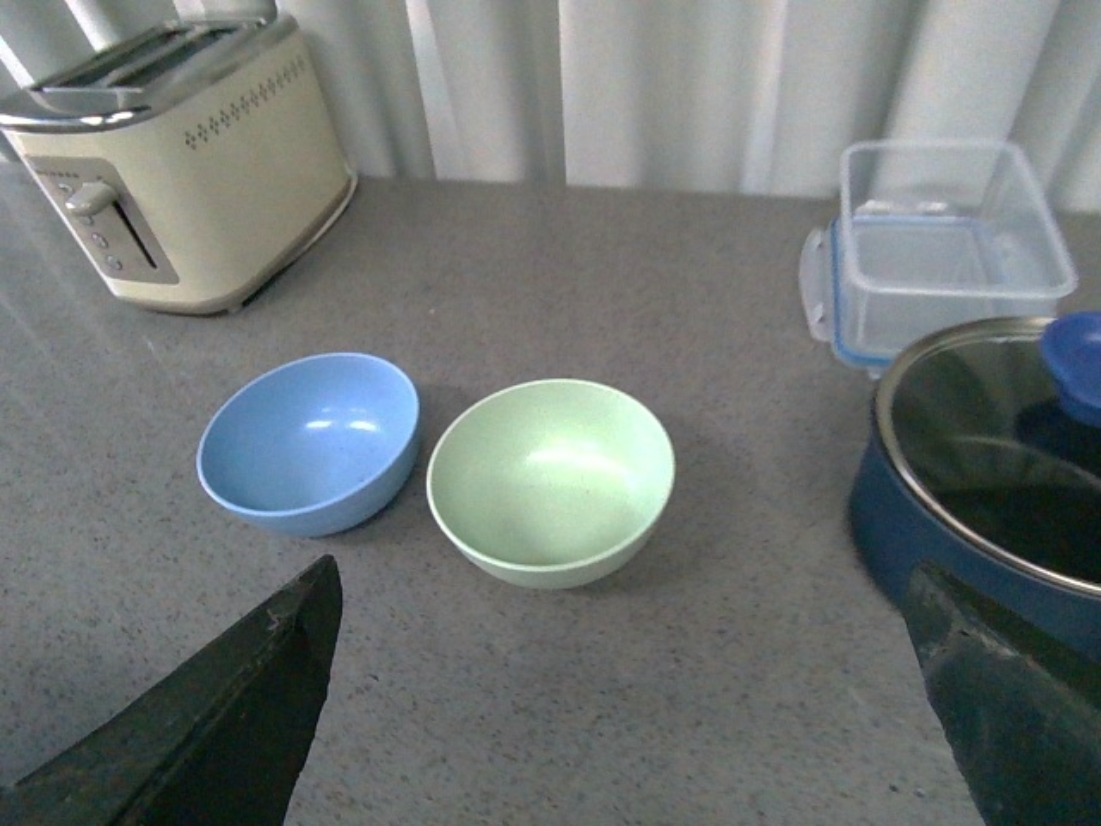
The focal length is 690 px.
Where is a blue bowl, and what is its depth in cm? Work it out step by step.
Pixel: (307, 451)
Opposite edges: (200, 444), (417, 444)
Span in the image = 417 − 200 = 217 px
Physical span ≈ 12.9 cm
Depth = focal length × physical span ÷ span in the image = 690 × 12.9 ÷ 217 = 41.0 cm
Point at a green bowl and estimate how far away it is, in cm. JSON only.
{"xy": [553, 474], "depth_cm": 42.4}
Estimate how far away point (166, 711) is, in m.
0.07
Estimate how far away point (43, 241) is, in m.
0.73
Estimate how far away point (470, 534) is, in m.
0.38
